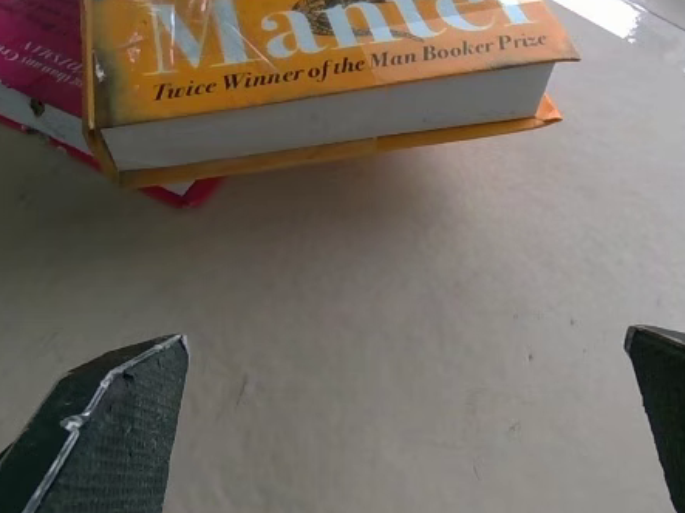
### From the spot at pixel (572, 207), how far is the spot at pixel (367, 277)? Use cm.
About 8.1 centimeters.

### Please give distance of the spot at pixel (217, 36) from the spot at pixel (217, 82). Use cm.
About 1.9 centimeters.

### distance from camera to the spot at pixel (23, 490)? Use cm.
About 6.0 centimeters.

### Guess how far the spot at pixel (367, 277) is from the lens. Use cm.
About 18.5 centimeters.

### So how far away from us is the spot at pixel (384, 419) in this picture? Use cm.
About 15.9 centimeters.

